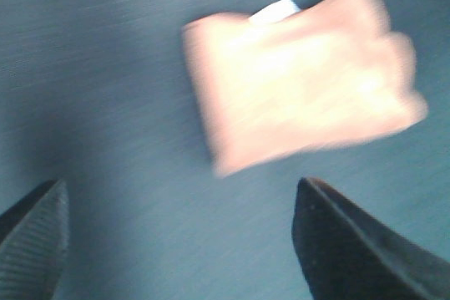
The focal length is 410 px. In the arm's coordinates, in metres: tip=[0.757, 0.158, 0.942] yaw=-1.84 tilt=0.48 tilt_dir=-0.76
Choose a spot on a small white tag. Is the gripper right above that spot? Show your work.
Small white tag: at (276, 12)
Where the gripper would land: (111, 156)
Gap right in the picture ≈ 0.140 m
Gap up in the picture ≈ 0.125 m
Picture right, in the arm's axes = (cos(yaw), sin(yaw)) = (cos(-1.84), sin(-1.84)) = (-0.266, -0.964)
Picture up, in the arm's axes = (-sin(yaw), cos(yaw)) = (0.964, -0.266)
Move = gap right × picture right + gap up × picture up = 0.140 × (-0.266, -0.964) + 0.125 × (0.964, -0.266) = (0.083, -0.168) m
Goal = tip + move = (0.757, 0.158) + (0.083, -0.168) = (0.840, -0.010) m
Length of the move = √(0.083² + (-0.168)²) = 0.187 m
Lined up (within 0.02 m)? 0.187 ≥ 0.02, so no
